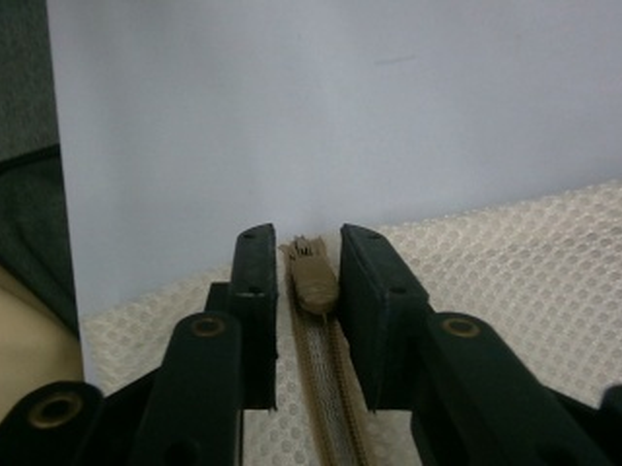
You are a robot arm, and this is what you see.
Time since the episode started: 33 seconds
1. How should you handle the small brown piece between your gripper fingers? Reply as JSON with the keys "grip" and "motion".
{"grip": "close both fingers gently but firmly on its sides", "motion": "pull smoothly along the line of the track without twisting"}
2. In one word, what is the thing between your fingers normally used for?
Fastening
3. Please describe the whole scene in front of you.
Two dark gripper fingers reach in from the bottom of the view, on either side of a brown zipper slider. The zipper runs along an off-white, mesh-textured fabric, with a plain pale surface beyond it. Darker grey and tan areas show along the left edge.
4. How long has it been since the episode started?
33 seconds
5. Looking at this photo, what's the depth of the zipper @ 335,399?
The depth is 92 millimeters.
